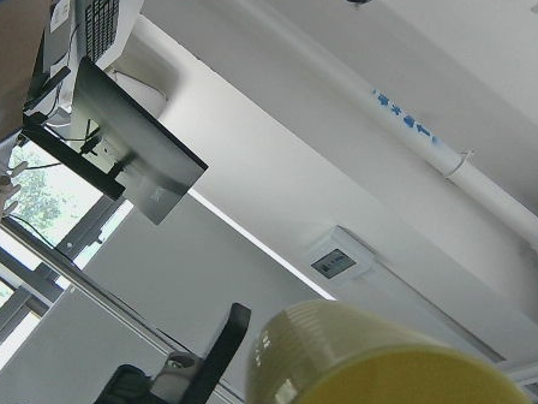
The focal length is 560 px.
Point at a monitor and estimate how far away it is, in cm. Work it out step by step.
Position in the image: (130, 144)
Edges: (74, 97), (181, 195)
Apparent span = √((181 - 74)² + (195 - 97)²) = 145 px
Actual span ≈ 30.8 cm
Depth = focal length × actual span / apparent span = 560 × 30.8 / 145 = 119.0 cm
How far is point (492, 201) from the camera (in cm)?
255.2
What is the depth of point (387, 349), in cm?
19.9
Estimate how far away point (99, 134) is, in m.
1.236
